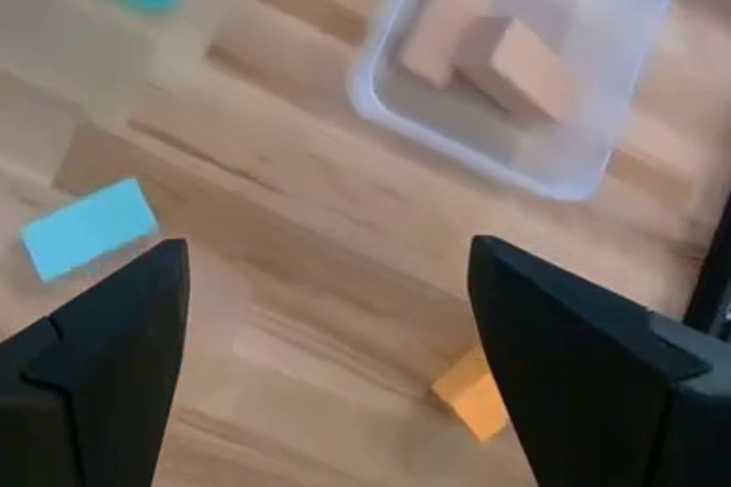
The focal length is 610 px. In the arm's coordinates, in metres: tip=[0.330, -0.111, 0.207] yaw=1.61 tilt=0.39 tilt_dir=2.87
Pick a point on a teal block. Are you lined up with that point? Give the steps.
Teal block: at (90, 226)
Where the gripper would land: (248, 196)
Offset right in the image ≈ -0.080 m
Offset up in the image ≈ -0.014 m
Image right, in the arm's axes = (cos(yaw), sin(yaw)) = (cos(1.61), sin(1.61)) = (-0.039, 0.999)
Image up, in the arm's axes = (-sin(yaw), cos(yaw)) = (-0.999, -0.039)
Move = offset right × image right + offset up × image up = -0.080 × (-0.039, 0.999) + (-0.014) × (-0.999, -0.039) = (0.017, -0.079) m
Target = tip + move = (0.330, -0.111) + (0.017, -0.079) = (0.347, -0.190) m
Distance to move = √(0.017² + (-0.079)²) = 0.081 m
Lined up (within 0.02 m)? 0.081 ≥ 0.02, so no
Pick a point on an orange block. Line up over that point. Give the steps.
Orange block: at (472, 392)
Where the gripper would land: (248, 196)
Offset right in the image ≈ 0.117 m
Offset up in the image ≈ -0.103 m
Image right, in the arm's axes = (cos(yaw), sin(yaw)) = (cos(1.61), sin(1.61)) = (-0.039, 0.999)
Image up, in the arm's axes = (-sin(yaw), cos(yaw)) = (-0.999, -0.039)
Move = offset right × image right + offset up × image up = 0.117 × (-0.039, 0.999) + (-0.103) × (-0.999, -0.039) = (0.098, 0.121) m
Target = tip + move = (0.330, -0.111) + (0.098, 0.121) = (0.428, 0.010) m
Distance to move = √(0.098² + 0.121²) = 0.156 m
Lined up already (within 0.02 m)? 0.156 ≥ 0.02, so no
